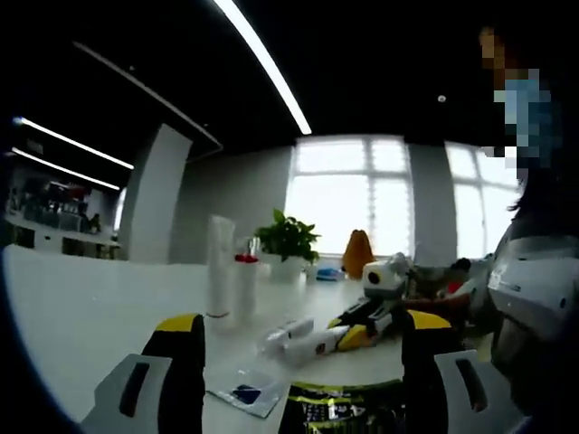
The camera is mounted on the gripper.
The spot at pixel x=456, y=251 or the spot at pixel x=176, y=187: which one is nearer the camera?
The spot at pixel x=456, y=251
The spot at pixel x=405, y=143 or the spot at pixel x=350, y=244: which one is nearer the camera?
The spot at pixel x=350, y=244
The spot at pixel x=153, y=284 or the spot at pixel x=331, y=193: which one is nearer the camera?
The spot at pixel x=153, y=284
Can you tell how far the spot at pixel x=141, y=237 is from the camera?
Roughly 6.5 ft
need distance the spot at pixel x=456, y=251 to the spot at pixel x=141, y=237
Roughly 13.9 ft
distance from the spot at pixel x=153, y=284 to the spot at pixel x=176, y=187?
Roughly 8.9 ft
